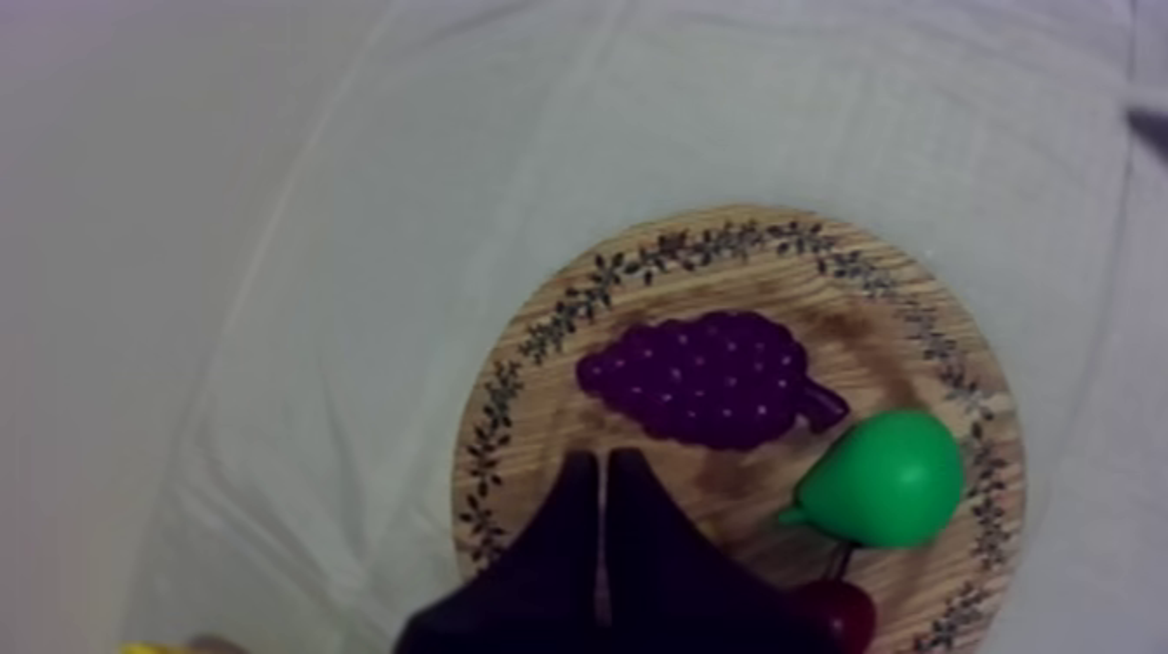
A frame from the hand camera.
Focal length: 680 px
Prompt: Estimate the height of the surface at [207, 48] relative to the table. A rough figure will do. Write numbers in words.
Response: five inches

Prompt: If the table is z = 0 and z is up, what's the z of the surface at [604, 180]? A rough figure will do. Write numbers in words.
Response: zero inches

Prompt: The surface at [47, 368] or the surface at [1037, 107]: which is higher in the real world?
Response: the surface at [47, 368]

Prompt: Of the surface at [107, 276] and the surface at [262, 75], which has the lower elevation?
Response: the surface at [262, 75]

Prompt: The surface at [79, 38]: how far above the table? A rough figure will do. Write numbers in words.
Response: eight inches

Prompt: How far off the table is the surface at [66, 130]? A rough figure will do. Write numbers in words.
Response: seven inches

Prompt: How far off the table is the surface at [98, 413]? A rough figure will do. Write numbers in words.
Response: three inches

